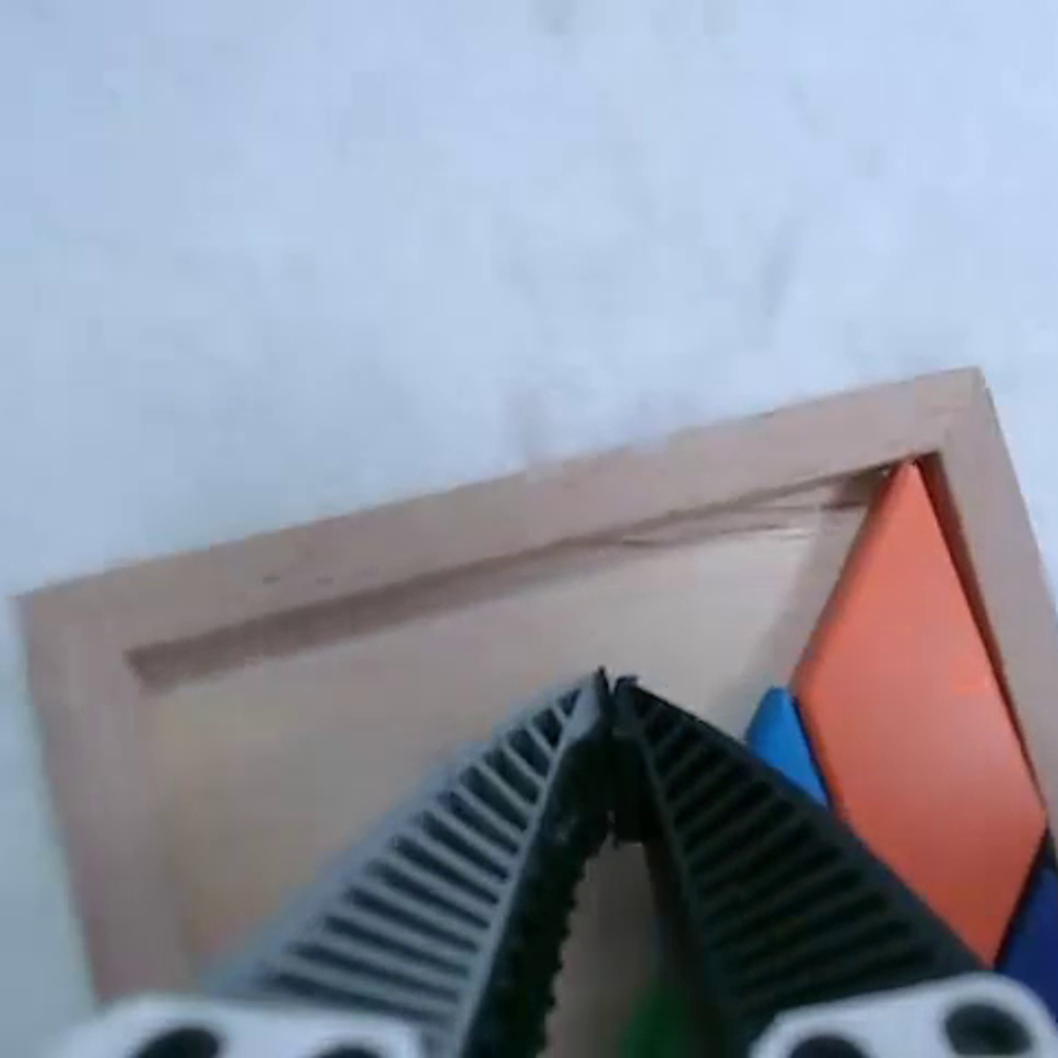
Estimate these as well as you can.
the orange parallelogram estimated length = 2.0 in
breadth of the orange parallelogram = 1.0 in
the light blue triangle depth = 4.8 in
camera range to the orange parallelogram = 4.9 in
